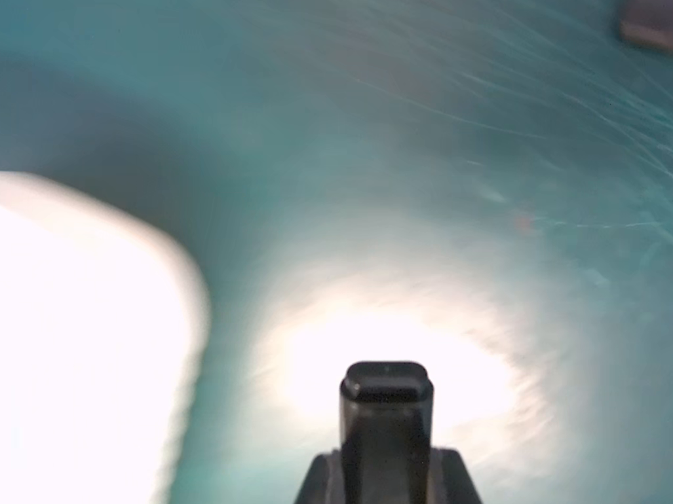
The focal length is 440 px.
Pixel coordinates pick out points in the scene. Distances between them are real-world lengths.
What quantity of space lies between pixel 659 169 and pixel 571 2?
67mm

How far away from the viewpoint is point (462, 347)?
191 millimetres

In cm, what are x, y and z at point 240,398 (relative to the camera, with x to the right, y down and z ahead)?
(-4.8, 6.8, 22.9)

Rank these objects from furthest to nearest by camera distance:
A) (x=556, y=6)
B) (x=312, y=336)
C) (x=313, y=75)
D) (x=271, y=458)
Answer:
(x=271, y=458), (x=312, y=336), (x=313, y=75), (x=556, y=6)

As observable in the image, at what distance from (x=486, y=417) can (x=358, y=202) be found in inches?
4.17

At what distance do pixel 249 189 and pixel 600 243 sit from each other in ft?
0.49

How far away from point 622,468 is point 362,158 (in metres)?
0.17

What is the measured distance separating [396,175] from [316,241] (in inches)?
1.80

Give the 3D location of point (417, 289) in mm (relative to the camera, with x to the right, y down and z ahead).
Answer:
(36, 15, 192)

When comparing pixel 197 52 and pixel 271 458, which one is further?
pixel 271 458

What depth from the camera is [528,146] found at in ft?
0.55

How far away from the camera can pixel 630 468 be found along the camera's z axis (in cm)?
18.1

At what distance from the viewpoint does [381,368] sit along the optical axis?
87 mm

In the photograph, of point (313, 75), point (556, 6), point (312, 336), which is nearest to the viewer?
point (556, 6)

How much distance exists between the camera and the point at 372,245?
19.4 centimetres

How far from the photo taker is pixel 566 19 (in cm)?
15.6

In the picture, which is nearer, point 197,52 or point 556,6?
point 556,6

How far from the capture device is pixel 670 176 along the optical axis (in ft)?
0.51

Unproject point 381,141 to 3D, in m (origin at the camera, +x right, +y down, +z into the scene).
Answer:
(0.020, -0.044, 0.184)

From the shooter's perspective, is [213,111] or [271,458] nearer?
[213,111]

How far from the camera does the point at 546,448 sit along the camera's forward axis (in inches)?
7.46

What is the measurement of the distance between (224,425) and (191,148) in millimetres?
131

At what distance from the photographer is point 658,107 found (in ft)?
0.50
